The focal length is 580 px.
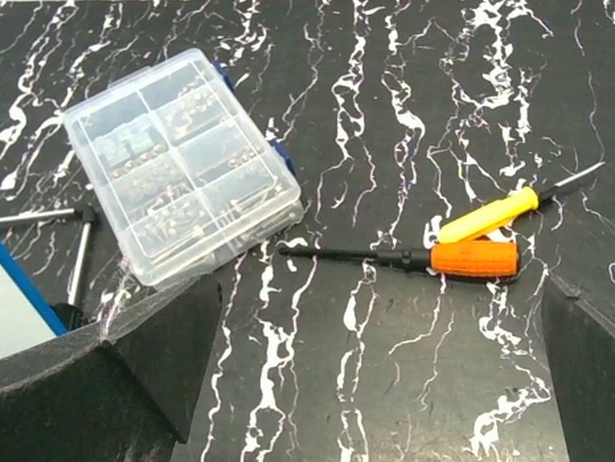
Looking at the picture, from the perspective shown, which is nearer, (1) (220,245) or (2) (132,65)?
(1) (220,245)

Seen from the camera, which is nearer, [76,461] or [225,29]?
[76,461]

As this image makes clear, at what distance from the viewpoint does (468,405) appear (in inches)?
14.59

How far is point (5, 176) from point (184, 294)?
0.506 m

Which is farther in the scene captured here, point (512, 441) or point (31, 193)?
point (31, 193)

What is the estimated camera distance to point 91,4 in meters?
0.691

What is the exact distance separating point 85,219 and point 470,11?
0.411 meters

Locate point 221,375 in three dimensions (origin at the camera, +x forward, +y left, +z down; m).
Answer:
(0.424, 0.059, 0.102)

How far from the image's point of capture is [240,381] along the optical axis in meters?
0.418

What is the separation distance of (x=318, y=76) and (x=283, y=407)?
313 mm

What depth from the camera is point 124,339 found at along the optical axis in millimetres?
105

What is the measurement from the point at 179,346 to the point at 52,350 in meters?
0.031

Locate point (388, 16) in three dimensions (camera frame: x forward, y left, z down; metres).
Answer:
(0.581, -0.084, -0.221)

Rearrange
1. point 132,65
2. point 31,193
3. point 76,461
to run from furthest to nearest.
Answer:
1. point 132,65
2. point 31,193
3. point 76,461

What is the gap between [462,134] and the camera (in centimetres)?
48.4

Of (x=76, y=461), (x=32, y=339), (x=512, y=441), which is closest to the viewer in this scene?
(x=76, y=461)

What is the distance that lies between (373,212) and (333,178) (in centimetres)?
5.0

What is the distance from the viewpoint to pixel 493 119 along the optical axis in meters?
0.485

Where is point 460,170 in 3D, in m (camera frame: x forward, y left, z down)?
(0.465, -0.128, -0.051)

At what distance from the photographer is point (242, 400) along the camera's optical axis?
41.0 cm

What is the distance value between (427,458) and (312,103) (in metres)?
0.327

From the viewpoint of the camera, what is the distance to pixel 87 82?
62.0 centimetres

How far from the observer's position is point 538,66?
1.653ft
